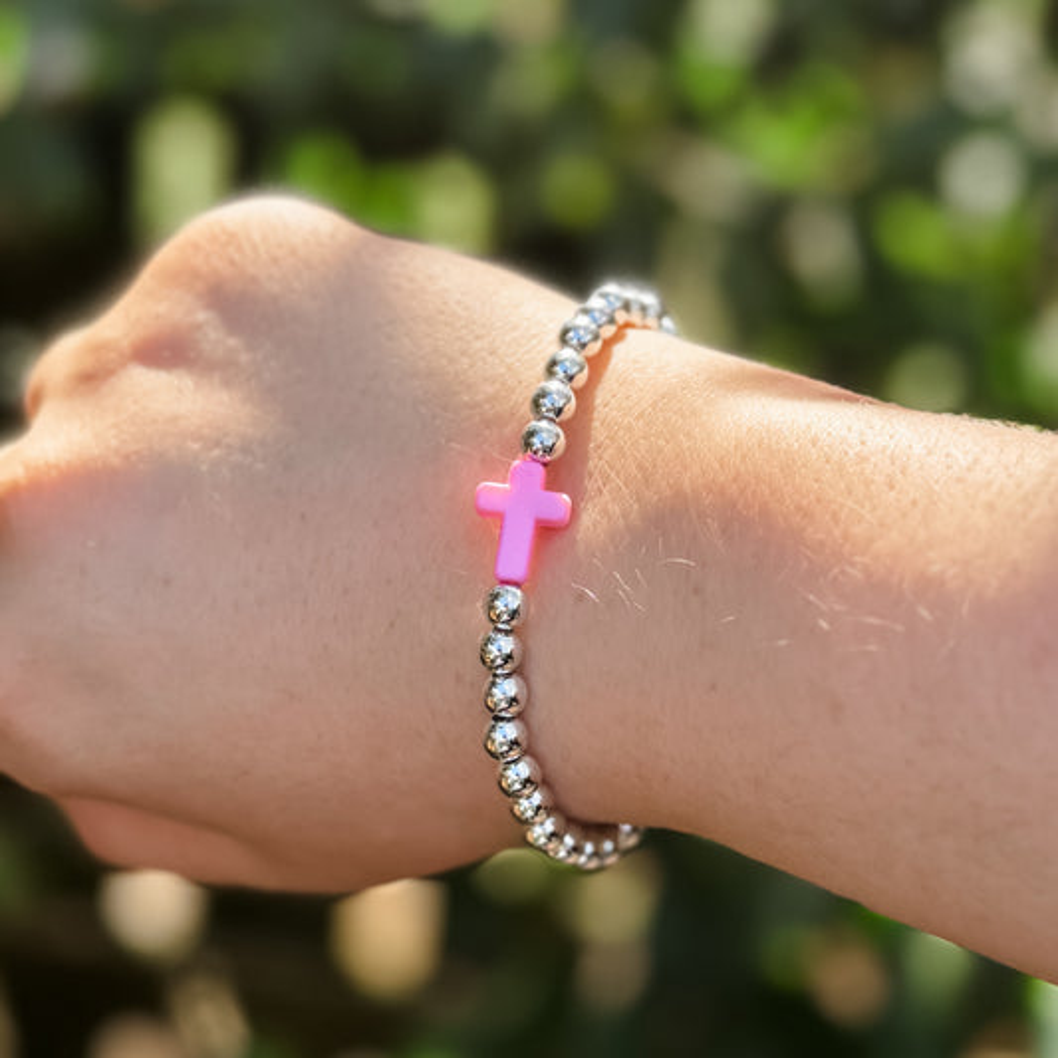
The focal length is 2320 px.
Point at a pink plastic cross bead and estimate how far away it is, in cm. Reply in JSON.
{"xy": [521, 515], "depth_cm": 26.0}
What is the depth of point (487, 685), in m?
0.261
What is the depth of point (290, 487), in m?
0.276
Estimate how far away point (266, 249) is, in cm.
29.4
